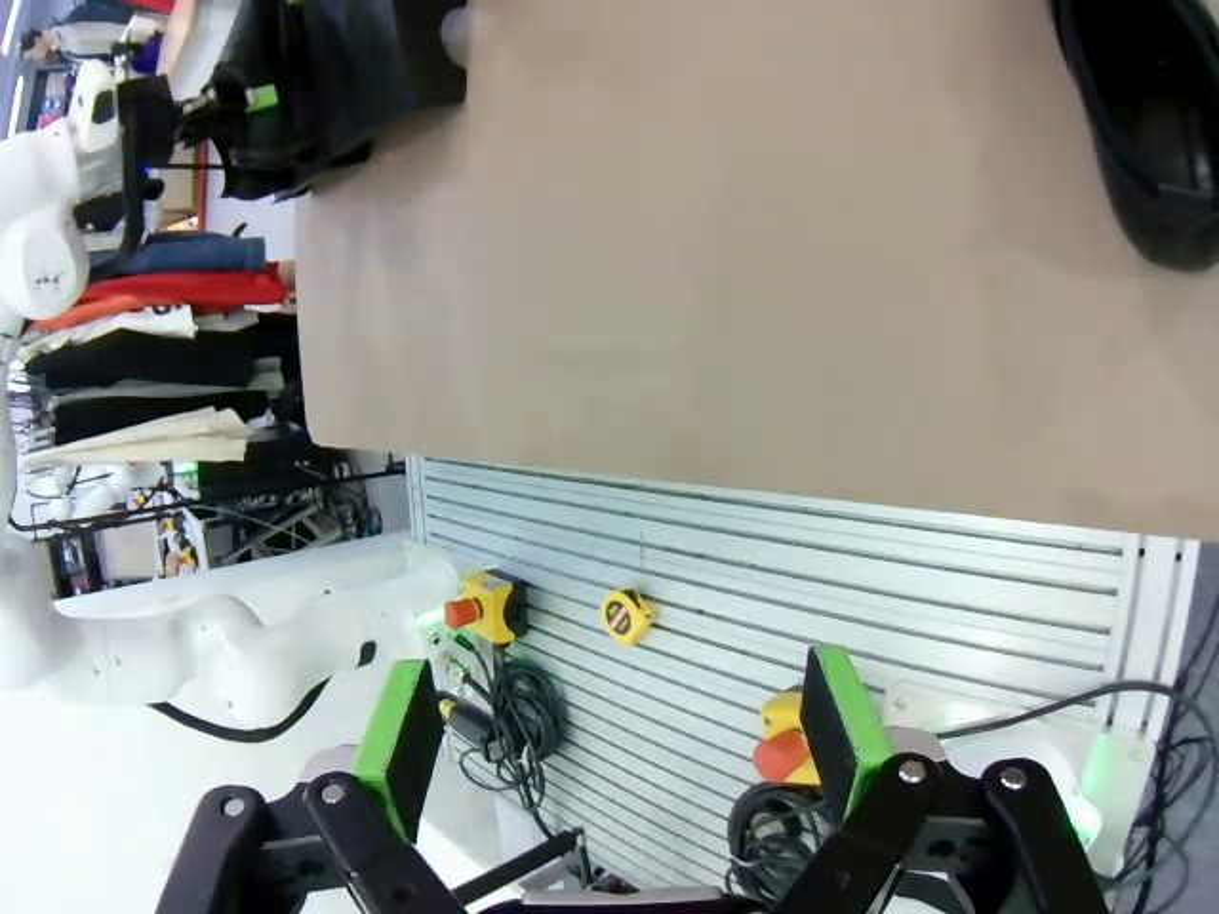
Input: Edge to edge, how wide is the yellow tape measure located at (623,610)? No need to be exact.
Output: 0.06 m.
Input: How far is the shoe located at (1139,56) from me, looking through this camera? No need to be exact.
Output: 0.20 m.
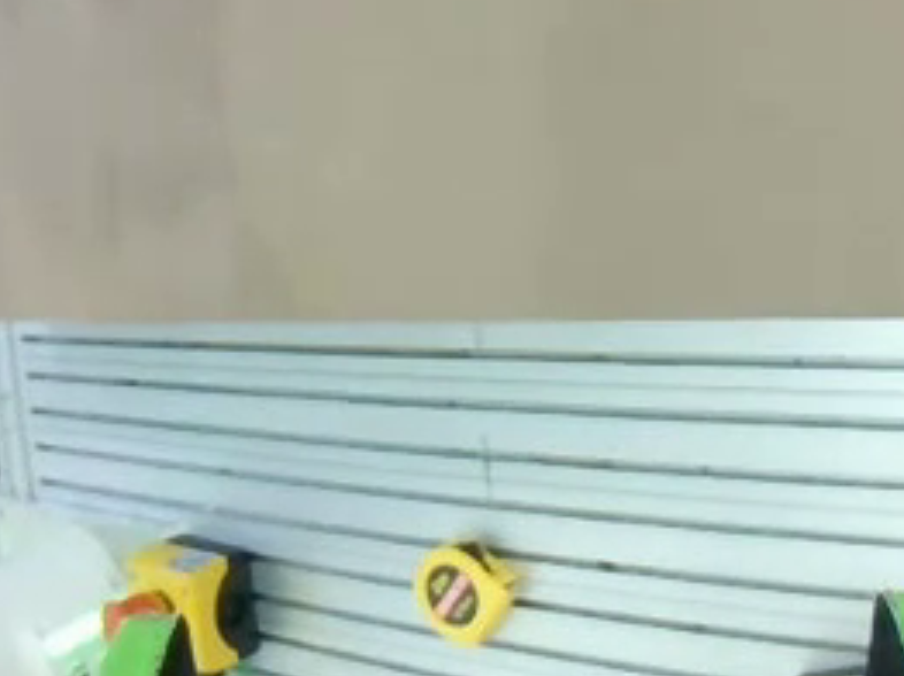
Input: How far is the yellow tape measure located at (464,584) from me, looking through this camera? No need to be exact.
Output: 0.74 m.
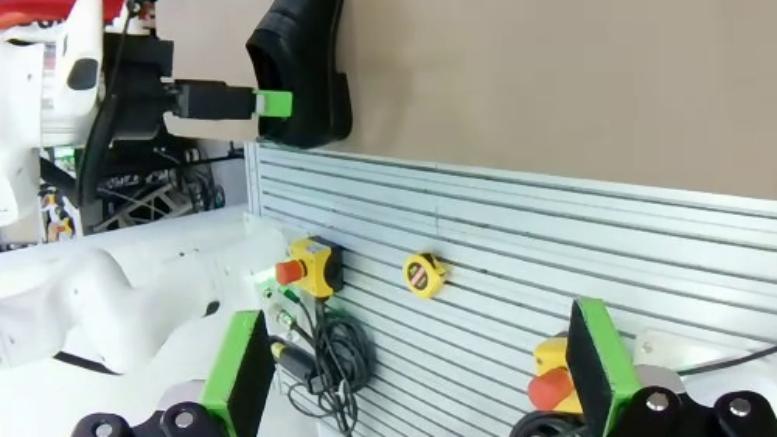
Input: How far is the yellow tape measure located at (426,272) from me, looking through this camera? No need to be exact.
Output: 0.74 m.
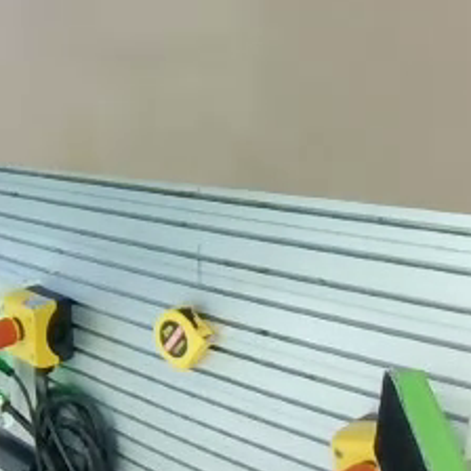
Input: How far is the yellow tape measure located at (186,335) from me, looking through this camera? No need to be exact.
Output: 0.74 m.
